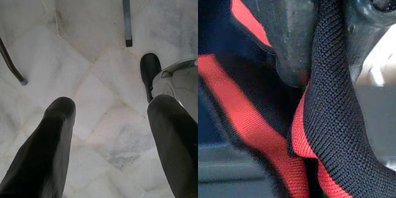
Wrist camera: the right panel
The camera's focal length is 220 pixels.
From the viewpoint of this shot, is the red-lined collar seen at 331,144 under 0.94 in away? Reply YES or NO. NO.
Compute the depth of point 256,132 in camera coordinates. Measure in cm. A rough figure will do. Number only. 8
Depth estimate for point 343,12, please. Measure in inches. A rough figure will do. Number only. 2
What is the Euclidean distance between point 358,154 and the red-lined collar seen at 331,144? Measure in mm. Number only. 8
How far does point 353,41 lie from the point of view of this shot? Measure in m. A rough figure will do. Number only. 0.06
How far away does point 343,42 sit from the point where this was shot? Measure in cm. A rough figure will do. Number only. 6
